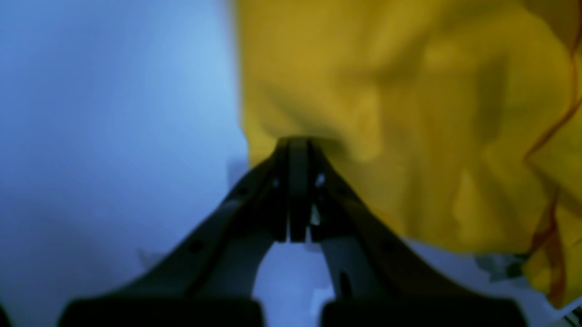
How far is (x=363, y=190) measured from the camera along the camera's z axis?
13.0 cm

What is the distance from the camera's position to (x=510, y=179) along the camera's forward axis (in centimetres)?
12.6

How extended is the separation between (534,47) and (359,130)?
88mm

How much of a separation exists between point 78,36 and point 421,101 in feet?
0.593

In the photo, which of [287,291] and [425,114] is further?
[287,291]

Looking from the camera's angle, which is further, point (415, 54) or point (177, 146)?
point (177, 146)

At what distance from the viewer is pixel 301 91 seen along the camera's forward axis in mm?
113

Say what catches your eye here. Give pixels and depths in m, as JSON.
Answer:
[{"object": "T-shirt", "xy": [409, 113], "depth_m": 0.119}]

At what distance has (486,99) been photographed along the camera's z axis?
0.380ft

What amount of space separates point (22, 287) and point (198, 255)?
26.6 cm

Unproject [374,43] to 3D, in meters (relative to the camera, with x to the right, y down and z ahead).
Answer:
(0.035, -0.054, 0.108)

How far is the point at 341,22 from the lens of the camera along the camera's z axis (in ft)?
0.360

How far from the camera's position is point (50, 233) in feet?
0.596

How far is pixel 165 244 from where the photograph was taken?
0.171 m

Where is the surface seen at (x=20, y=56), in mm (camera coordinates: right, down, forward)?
(-159, -63, 138)

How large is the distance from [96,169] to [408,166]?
0.617ft

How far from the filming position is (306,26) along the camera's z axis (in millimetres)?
112

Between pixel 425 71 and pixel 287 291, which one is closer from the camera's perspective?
pixel 425 71
